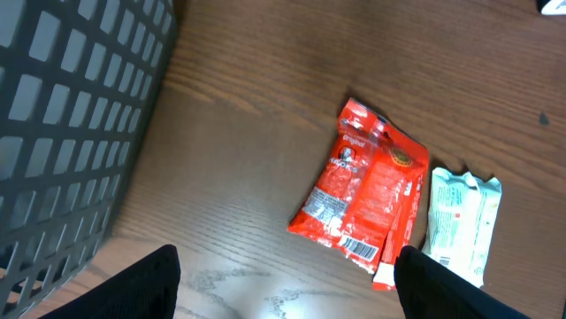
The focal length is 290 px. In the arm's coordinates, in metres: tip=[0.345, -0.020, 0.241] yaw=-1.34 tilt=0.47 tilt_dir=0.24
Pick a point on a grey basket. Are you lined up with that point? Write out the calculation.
Grey basket: at (85, 49)
Going straight down, the gripper lands at: (284, 192)
Offset right in the picture ≈ -0.133 m
Offset up in the picture ≈ 0.107 m
Picture right, in the arm's axes = (cos(yaw), sin(yaw)) = (cos(-1.34), sin(-1.34)) = (0.229, -0.973)
Picture up, in the arm's axes = (-sin(yaw), cos(yaw)) = (0.973, 0.229)
Move = offset right × picture right + offset up × picture up = -0.133 × (0.229, -0.973) + 0.107 × (0.973, 0.229) = (0.074, 0.154) m
Goal = tip + move = (0.345, -0.020) + (0.074, 0.154) = (0.419, 0.134) m
Length of the move = √(0.074² + 0.154²) = 0.171 m
Lined up (within 0.02 m)? 0.171 ≥ 0.02, so no
